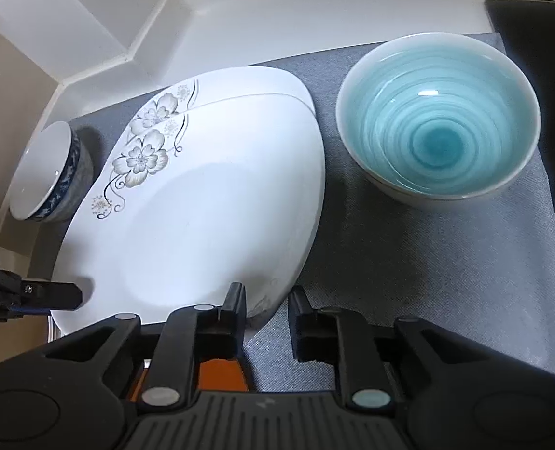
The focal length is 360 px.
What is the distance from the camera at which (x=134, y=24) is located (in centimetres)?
34.8

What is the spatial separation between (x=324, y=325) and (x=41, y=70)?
19.11 inches

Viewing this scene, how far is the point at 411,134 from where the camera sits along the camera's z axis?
0.739ft

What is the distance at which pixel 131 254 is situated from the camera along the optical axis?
24.3cm

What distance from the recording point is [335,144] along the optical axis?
252 millimetres

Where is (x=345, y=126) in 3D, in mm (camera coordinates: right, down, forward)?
(41, -58, 207)

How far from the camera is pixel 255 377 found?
20.8 centimetres

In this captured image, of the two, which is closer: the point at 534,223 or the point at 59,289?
the point at 534,223

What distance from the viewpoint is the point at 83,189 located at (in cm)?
32.7

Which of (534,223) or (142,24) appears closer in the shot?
(534,223)

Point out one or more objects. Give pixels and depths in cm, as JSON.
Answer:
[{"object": "teal bowl", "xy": [437, 134], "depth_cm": 22.0}]

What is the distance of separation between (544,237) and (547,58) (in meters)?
0.154

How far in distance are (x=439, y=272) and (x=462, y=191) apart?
5.2 centimetres

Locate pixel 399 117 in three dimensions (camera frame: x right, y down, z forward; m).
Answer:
(0.083, -0.072, 0.227)

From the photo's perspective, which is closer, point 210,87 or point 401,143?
point 401,143

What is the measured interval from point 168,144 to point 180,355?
0.229 meters

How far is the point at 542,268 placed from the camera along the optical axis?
6.51 inches

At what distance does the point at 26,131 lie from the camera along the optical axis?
0.371m
